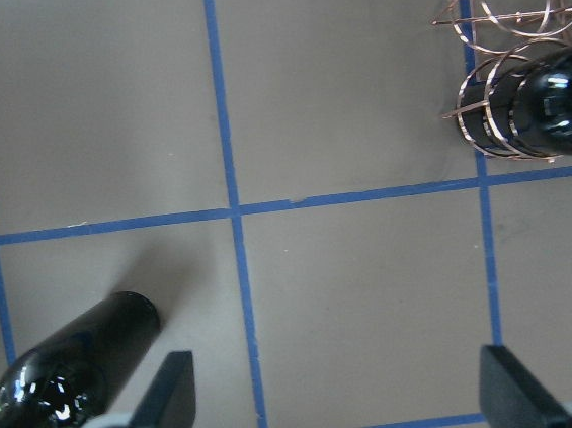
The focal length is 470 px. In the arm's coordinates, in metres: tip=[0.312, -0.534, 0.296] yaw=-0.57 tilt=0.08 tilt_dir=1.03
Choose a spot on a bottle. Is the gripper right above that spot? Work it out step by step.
Bottle: pixel (556, 103)
Going straight down, the gripper lands at: (313, 240)
Error right in the picture ≈ 0.148 m
Error up in the picture ≈ 0.105 m
Picture right, in the arm's axes = (cos(yaw), sin(yaw)) = (cos(-0.57), sin(-0.57)) = (0.842, -0.540)
Picture up, in the arm's axes = (-sin(yaw), cos(yaw)) = (0.540, 0.842)
Move = error right · picture right + error up · picture up = 0.148 · (0.842, -0.540) + 0.105 · (0.540, 0.842) = (0.181, 0.008) m
Goal = tip + move = (0.312, -0.534) + (0.181, 0.008) = (0.493, -0.526) m
Length of the move = √(0.181² + 0.008²) = 0.181 m
Lined up (within 0.02 m)? 0.181 ≥ 0.02, so no
